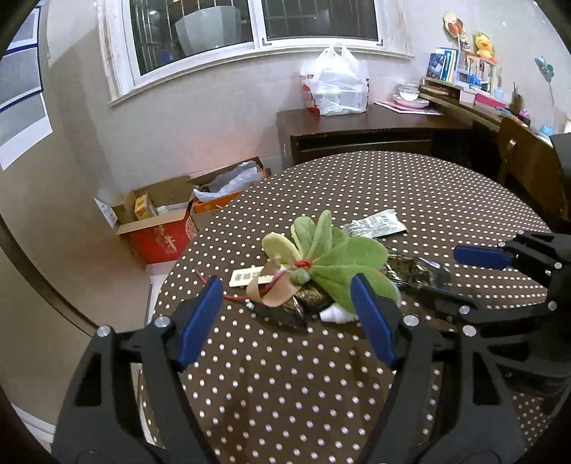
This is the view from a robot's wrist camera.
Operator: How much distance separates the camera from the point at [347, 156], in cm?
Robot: About 34.4 centimetres.
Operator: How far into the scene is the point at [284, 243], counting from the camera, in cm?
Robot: About 17.0 centimetres.
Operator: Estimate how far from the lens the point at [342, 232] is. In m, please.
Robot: About 0.172 metres.
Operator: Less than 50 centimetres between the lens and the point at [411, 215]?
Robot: Yes.
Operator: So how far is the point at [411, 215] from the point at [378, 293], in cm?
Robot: About 13.7 centimetres.
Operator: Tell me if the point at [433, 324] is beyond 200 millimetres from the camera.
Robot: No.
